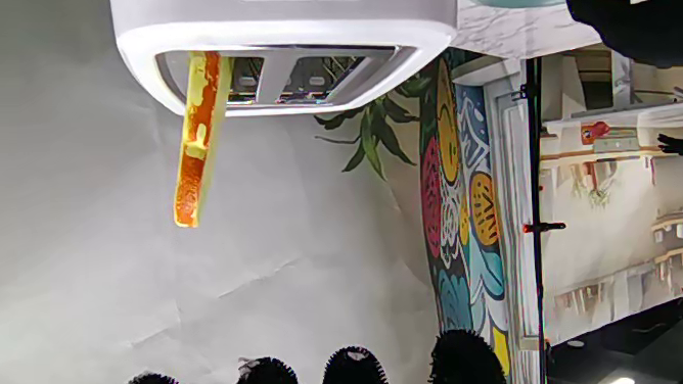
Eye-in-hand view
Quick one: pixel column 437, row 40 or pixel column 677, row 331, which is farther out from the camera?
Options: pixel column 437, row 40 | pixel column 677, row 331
pixel column 677, row 331
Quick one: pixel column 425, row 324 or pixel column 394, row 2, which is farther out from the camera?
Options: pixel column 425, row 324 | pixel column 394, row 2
pixel column 425, row 324
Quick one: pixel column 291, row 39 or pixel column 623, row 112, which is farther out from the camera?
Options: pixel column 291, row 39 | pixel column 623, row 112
pixel column 623, row 112
